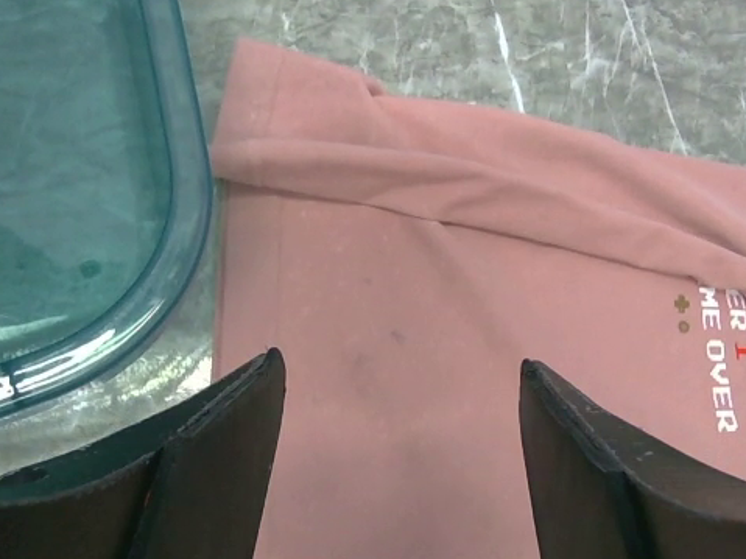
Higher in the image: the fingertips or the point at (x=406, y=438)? the fingertips
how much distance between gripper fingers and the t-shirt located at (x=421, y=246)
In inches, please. 7.4
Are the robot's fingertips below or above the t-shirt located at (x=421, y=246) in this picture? below
